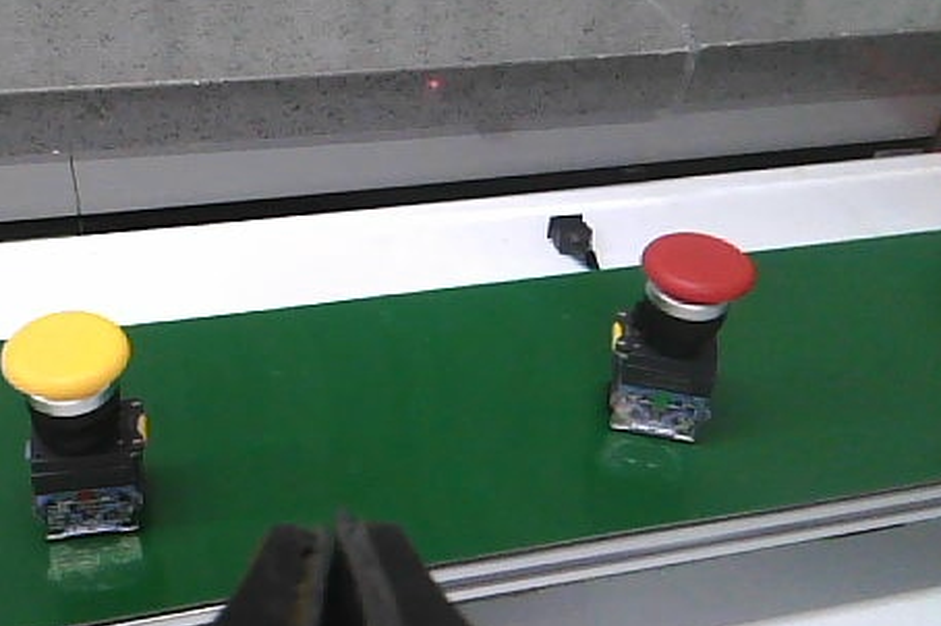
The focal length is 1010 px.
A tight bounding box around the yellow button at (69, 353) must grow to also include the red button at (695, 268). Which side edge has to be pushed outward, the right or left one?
right
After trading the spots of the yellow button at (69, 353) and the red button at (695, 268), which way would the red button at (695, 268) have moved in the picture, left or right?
left
